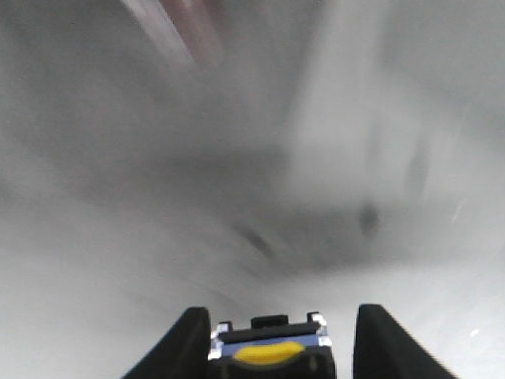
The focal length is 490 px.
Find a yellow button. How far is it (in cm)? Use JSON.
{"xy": [273, 353], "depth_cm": 10.5}
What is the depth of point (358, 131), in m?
0.20
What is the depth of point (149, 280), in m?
0.20
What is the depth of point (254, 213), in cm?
20.2
